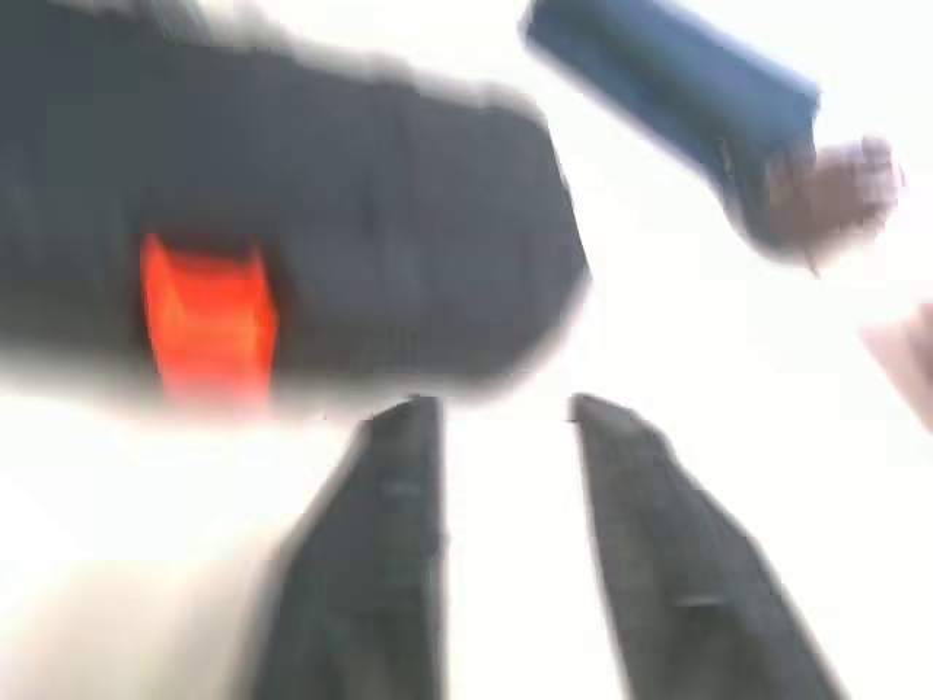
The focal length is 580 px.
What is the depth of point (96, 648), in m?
0.138
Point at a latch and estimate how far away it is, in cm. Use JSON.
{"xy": [206, 314], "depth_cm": 15.1}
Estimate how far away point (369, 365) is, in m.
0.186
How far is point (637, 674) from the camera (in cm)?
6.6
